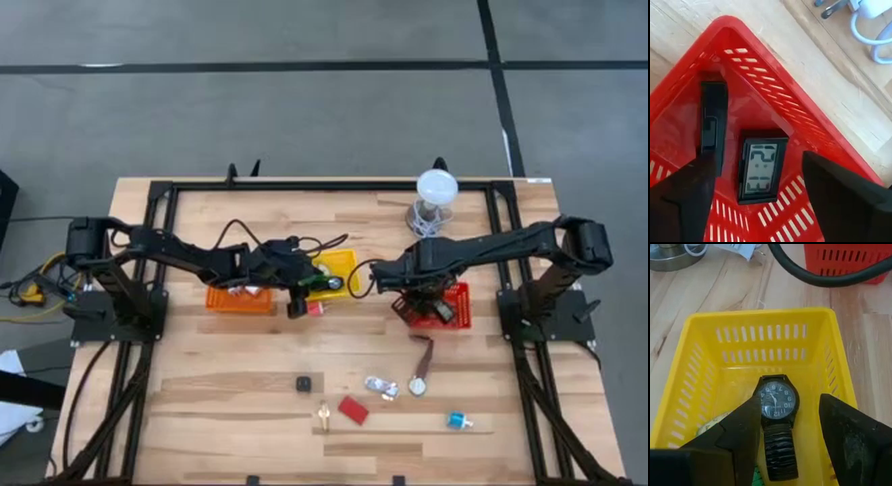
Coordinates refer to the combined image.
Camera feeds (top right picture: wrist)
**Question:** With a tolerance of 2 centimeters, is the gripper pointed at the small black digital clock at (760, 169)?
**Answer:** No

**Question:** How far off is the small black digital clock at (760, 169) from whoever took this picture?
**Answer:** About 17.1 centimeters

